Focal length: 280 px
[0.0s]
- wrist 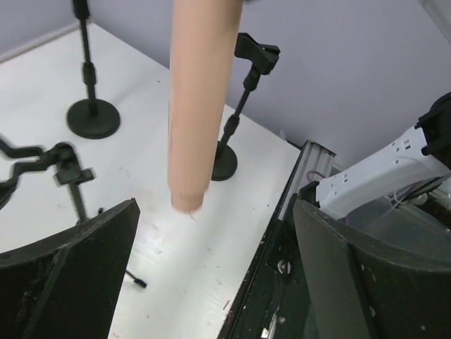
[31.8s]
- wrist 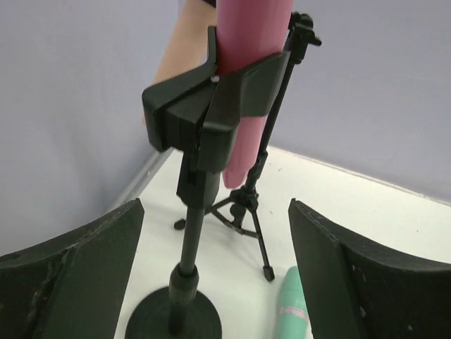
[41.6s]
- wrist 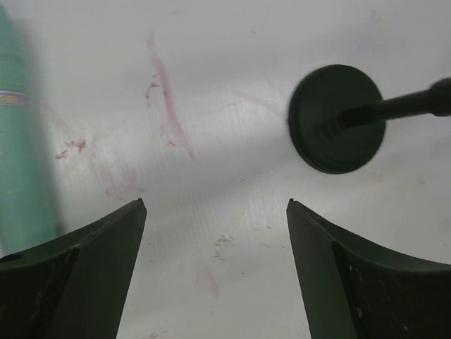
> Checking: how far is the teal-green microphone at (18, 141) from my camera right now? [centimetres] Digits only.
18.3
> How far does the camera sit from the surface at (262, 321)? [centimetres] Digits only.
27.4
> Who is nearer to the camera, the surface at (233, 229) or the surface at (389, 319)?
surface at (389, 319)
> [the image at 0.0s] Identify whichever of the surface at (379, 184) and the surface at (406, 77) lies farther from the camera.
surface at (406, 77)
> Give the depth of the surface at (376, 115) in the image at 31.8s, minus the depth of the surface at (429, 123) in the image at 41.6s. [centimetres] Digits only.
23.5
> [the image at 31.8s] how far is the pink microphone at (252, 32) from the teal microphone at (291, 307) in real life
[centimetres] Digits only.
31.7
